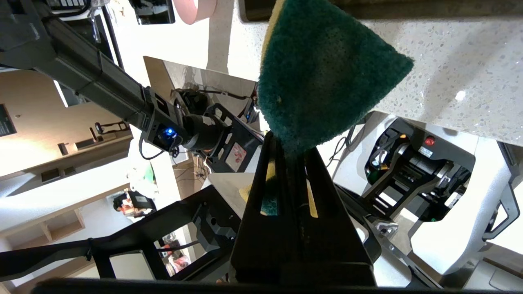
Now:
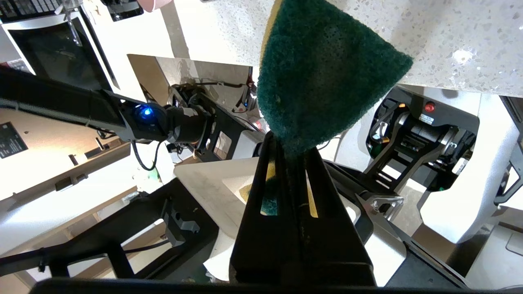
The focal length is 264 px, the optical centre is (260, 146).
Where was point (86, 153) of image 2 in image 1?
[77, 143]
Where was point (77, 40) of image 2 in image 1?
[96, 36]
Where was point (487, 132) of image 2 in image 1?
[481, 171]
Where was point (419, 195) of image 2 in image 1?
[410, 224]
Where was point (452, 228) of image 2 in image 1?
[440, 259]
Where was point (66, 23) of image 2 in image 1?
[89, 19]
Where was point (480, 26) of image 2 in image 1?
[509, 87]
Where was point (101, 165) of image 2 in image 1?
[91, 159]
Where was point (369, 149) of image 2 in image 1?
[367, 174]
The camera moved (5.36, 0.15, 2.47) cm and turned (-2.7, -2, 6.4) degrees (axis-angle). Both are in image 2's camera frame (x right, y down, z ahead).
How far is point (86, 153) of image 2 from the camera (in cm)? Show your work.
In image 1: (77, 143)
Lens distortion: small
With the camera's turn undone = (77, 143) rotated by (2.7, 2, -6.4) degrees = (90, 150)
Shift in x = 90 - 86 = 4 px, too small to triangulate
Depth by eye ≈ 307.7 cm
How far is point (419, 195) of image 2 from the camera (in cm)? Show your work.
In image 1: (410, 224)
Lens distortion: small
With the camera's turn undone = (410, 224) rotated by (2.7, 2, -6.4) degrees = (428, 194)
Shift in x = 428 - 419 = 9 px, too small to triangulate
Depth by eye ≈ 104.4 cm
